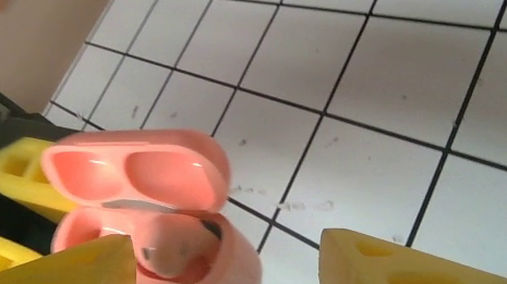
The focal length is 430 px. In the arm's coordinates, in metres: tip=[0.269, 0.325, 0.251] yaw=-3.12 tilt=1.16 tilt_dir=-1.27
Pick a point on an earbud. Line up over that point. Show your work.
Earbud: pixel (176, 238)
Going straight down, the gripper lands at: (245, 262)
Error right in the picture ~ -0.012 m
Error up in the picture ~ 0.005 m
Picture right, in the arm's axes = (cos(yaw), sin(yaw)) = (cos(-3.12), sin(-3.12)) = (-1.000, -0.022)
Picture up, in the arm's axes = (-sin(yaw), cos(yaw)) = (0.022, -1.000)
Move = error right * picture right + error up * picture up = -0.012 * (-1.000, -0.022) + 0.005 * (0.022, -1.000) = (0.012, -0.005) m
Goal = tip + move = (0.269, 0.325) + (0.012, -0.005) = (0.281, 0.320) m
Distance to move = sqrt(0.012**2 + (-0.005)**2) = 0.013 m
Lined up before the move (within 0.02 m)? 0.013 < 0.02, so yes
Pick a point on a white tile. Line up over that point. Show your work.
White tile: pixel (408, 75)
Going straight down, the gripper lands at: (245, 262)
Error right in the picture ~ 0.031 m
Error up in the picture ~ 0.181 m
Picture right, in the arm's axes = (cos(yaw), sin(yaw)) = (cos(-3.12), sin(-3.12)) = (-1.000, -0.022)
Picture up, in the arm's axes = (-sin(yaw), cos(yaw)) = (0.022, -1.000)
Move = error right * picture right + error up * picture up = 0.031 * (-1.000, -0.022) + 0.181 * (0.022, -1.000) = (-0.027, -0.182) m
Goal = tip + move = (0.269, 0.325) + (-0.027, -0.182) = (0.242, 0.143) m
Distance to move = sqrt((-0.027)**2 + (-0.182)**2) = 0.184 m
Lined up before the move (within 0.02 m)? 0.184 >= 0.02, so no
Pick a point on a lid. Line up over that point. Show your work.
Lid: pixel (168, 168)
Going straight down, the gripper lands at: (245, 262)
Error right in the picture ~ -0.013 m
Error up in the picture ~ 0.022 m
Picture right, in the arm's axes = (cos(yaw), sin(yaw)) = (cos(-3.12), sin(-3.12)) = (-1.000, -0.022)
Picture up, in the arm's axes = (-sin(yaw), cos(yaw)) = (0.022, -1.000)
Move = error right * picture right + error up * picture up = -0.013 * (-1.000, -0.022) + 0.022 * (0.022, -1.000) = (0.013, -0.022) m
Goal = tip + move = (0.269, 0.325) + (0.013, -0.022) = (0.282, 0.303) m
Distance to move = sqrt(0.013**2 + (-0.022)**2) = 0.026 m
Lined up before the move (within 0.02 m)? 0.026 >= 0.02, so no
